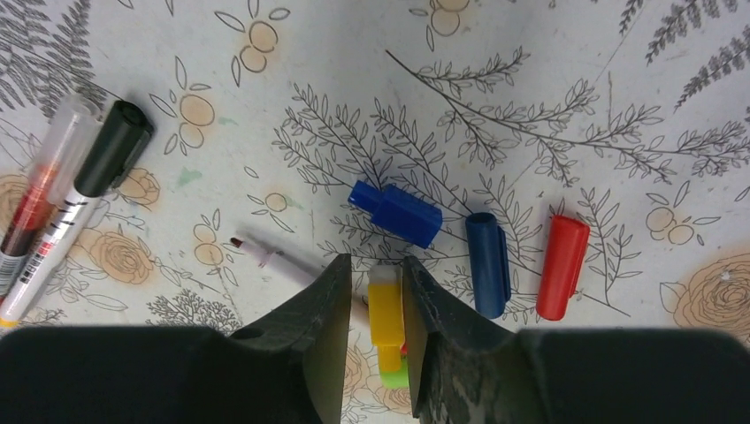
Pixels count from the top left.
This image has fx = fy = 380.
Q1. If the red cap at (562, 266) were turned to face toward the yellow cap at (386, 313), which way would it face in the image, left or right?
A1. left

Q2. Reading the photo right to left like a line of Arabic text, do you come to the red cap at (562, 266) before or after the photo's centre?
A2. before

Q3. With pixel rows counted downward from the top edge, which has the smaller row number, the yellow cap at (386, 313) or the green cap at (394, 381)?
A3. the yellow cap

